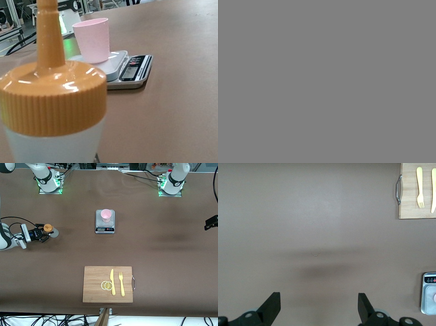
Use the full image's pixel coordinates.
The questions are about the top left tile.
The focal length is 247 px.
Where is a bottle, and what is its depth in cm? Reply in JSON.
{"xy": [54, 138], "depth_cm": 8.8}
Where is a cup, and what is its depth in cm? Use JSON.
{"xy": [92, 39], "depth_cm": 48.7}
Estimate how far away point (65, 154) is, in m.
0.092
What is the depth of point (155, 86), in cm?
44.1
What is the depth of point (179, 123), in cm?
32.6
